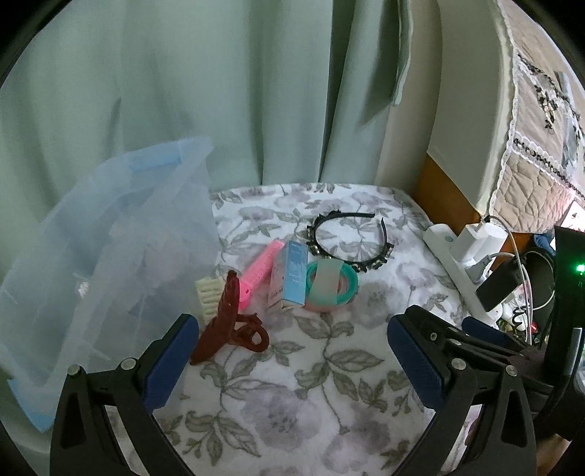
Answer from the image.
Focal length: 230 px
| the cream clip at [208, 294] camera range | 23.2 cm. |
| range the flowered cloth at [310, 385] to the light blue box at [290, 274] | 11.7 cm. |
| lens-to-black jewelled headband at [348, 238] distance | 34.6 cm. |
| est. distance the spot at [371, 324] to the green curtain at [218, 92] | 41.0 cm. |
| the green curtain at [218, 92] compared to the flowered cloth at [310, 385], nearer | The flowered cloth. |
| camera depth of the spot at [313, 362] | 21.4 cm. |
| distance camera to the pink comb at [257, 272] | 27.6 cm. |
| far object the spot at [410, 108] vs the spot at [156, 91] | The spot at [410, 108]. |
